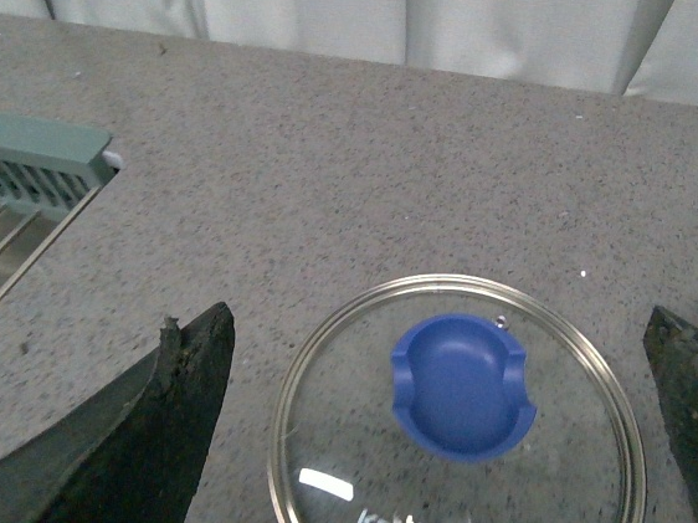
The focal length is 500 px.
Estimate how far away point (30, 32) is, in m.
0.505
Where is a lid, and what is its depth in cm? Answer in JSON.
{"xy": [316, 422], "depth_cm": 23.2}
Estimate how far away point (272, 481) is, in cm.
21.2
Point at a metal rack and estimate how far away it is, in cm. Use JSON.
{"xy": [40, 174], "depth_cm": 38.3}
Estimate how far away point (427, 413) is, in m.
0.188
